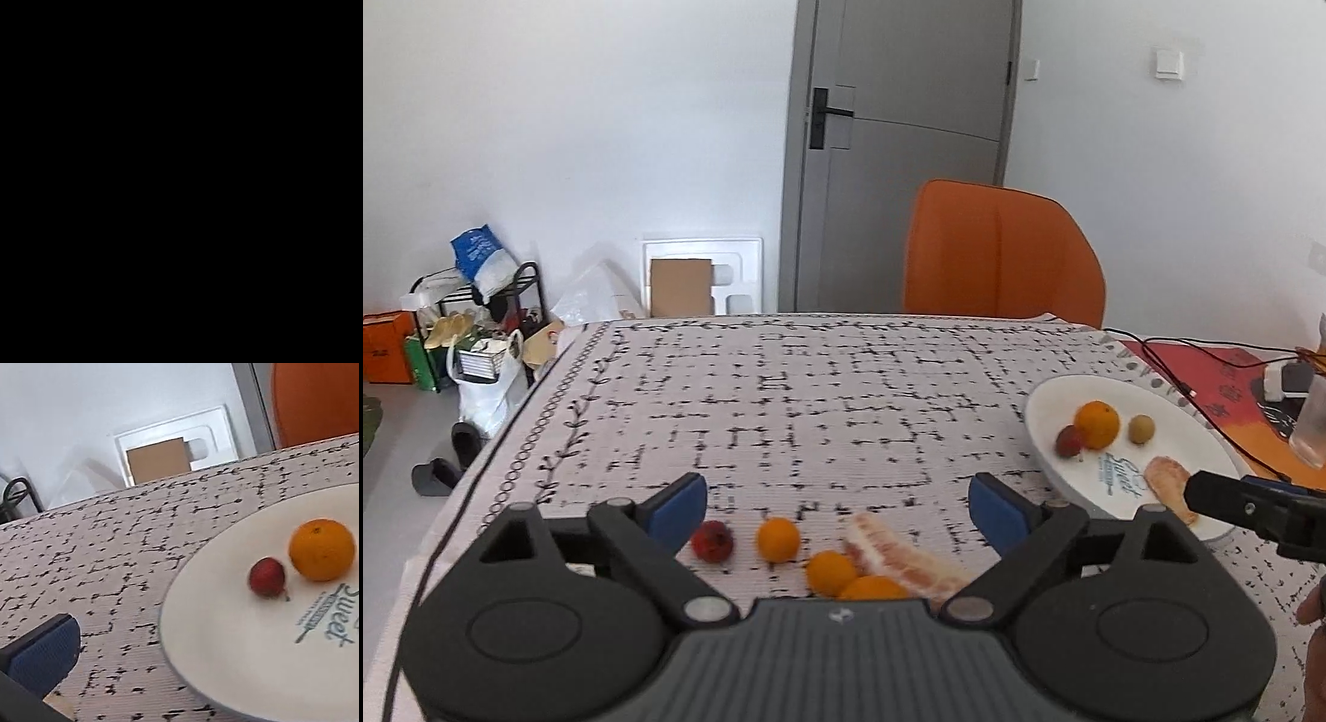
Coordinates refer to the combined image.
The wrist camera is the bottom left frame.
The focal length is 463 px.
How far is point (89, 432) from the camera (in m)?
1.822
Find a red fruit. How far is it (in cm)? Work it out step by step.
Location: (267, 576)
Edge pixels: (266, 557), (266, 598)
Size in pixels = 598 - 557 = 41 px
Real size ≈ 2.6 cm
Distance = focal length * real size / size in pixels = 463 * 2.6 / 41 = 29.4 cm
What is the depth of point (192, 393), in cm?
171.7
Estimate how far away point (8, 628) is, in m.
0.345
